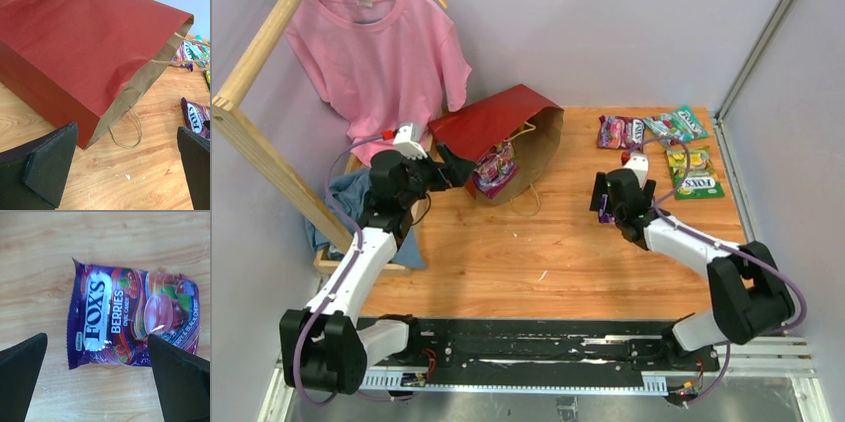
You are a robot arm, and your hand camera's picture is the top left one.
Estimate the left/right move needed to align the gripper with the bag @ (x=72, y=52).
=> Seen from the wrist camera, the bag @ (x=72, y=52) is offset from the fingertips by 7.8 cm to the left.
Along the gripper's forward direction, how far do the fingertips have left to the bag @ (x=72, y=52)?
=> The fingertips would draw even with the bag @ (x=72, y=52) after a forward move of 12.5 cm.
